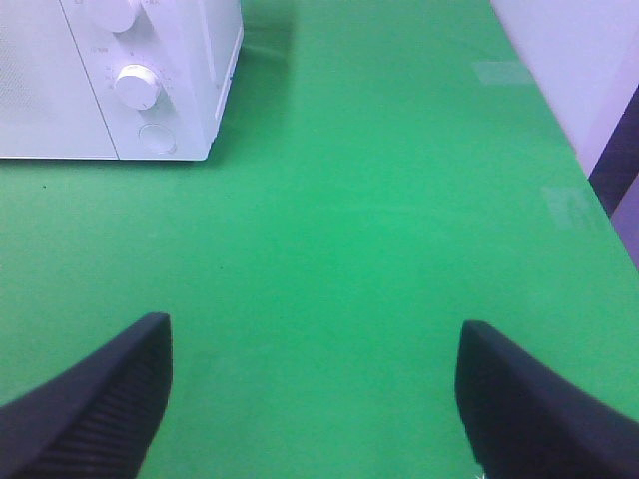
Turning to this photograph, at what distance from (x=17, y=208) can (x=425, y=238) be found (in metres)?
0.397

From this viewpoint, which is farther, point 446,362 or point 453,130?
point 453,130

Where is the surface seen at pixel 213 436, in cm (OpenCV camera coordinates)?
(-7.4, 15.0, 34.9)

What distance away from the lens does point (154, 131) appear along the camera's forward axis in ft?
1.593

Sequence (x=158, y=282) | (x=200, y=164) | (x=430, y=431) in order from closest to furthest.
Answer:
(x=430, y=431) → (x=158, y=282) → (x=200, y=164)

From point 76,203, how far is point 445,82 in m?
0.452

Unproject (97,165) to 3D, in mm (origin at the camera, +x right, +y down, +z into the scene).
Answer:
(-237, -59, 533)

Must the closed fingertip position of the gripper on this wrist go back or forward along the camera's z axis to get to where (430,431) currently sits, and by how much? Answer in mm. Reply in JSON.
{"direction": "forward", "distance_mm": 228}

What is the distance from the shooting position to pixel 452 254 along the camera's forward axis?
0.452 metres

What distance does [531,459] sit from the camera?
0.296ft

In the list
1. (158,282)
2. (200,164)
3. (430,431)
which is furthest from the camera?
(200,164)

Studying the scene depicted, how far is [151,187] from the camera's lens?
511 millimetres

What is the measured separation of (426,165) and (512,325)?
19.8 centimetres

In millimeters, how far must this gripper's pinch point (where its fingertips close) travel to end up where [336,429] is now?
256

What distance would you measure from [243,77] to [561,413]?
0.621 meters

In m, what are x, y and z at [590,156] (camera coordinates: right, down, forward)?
(0.299, -0.072, 0.558)

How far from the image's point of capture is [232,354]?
15.30 inches

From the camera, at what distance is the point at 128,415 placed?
9.2cm

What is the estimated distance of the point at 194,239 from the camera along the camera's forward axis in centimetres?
46.5

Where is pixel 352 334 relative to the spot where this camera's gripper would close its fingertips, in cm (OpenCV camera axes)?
(2.6, 6.0, 27.8)

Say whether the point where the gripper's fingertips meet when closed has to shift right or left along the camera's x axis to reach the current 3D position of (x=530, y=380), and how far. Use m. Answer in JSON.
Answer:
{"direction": "right", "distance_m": 0.038}

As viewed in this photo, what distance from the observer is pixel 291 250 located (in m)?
0.456

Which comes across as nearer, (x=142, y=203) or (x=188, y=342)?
(x=188, y=342)

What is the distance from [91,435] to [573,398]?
79 millimetres

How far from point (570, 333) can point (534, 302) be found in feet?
0.114

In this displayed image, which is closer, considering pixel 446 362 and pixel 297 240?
pixel 446 362

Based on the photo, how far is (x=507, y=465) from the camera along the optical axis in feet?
0.332
